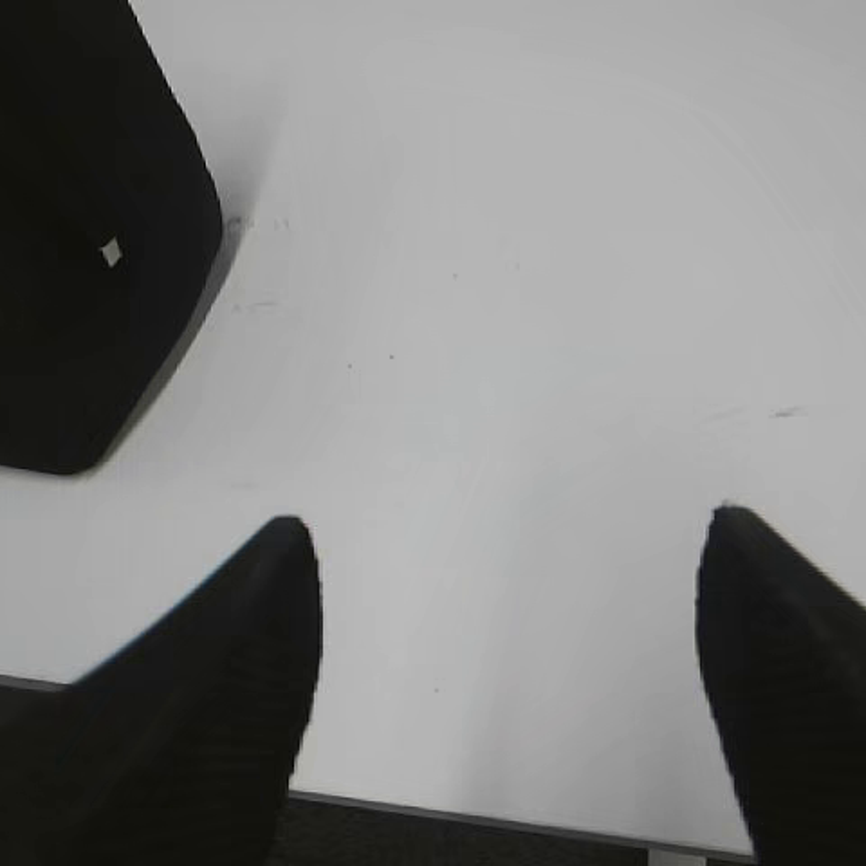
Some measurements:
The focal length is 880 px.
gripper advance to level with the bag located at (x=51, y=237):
25 centimeters
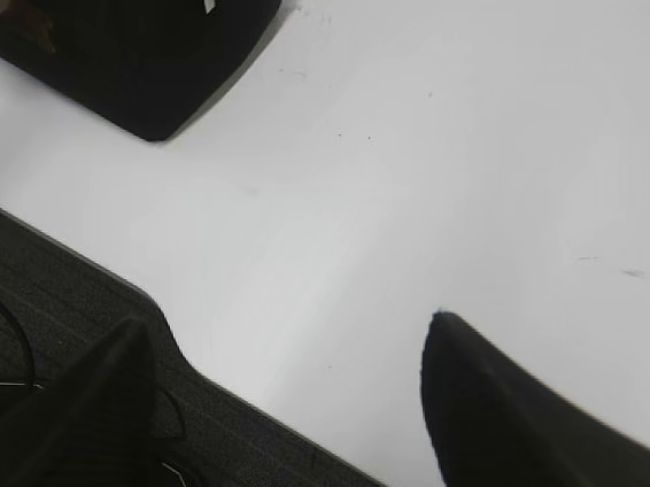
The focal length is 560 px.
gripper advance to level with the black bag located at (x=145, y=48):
25 centimeters
